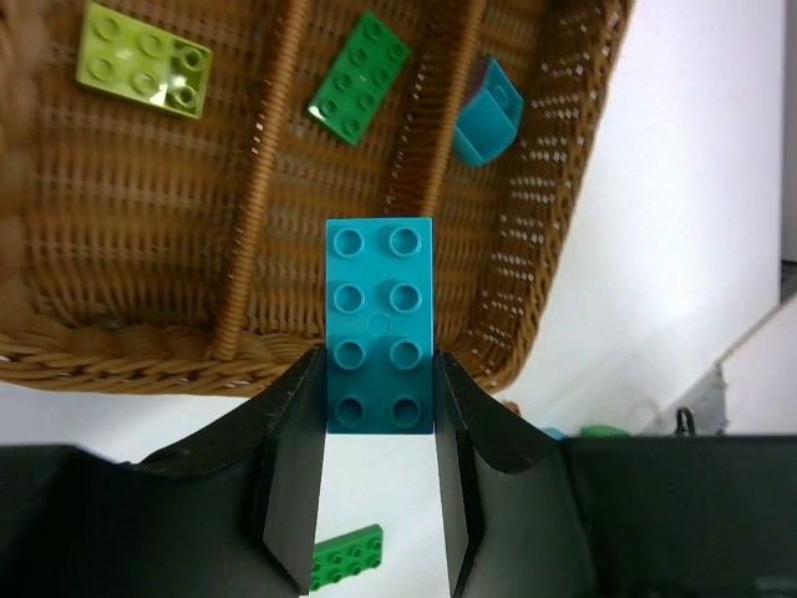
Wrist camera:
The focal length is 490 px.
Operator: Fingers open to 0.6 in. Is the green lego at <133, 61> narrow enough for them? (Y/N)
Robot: N
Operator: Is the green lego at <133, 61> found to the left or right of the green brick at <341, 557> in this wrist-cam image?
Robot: left
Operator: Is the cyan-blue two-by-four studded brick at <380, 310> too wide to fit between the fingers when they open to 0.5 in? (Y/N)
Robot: Y
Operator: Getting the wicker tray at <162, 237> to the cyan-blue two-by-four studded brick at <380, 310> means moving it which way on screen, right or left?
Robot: right
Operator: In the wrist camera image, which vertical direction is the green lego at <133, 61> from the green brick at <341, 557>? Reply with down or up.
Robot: up
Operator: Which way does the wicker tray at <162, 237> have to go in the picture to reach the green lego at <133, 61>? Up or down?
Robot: up
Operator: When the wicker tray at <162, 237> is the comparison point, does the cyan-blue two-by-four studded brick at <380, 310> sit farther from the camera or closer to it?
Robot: closer
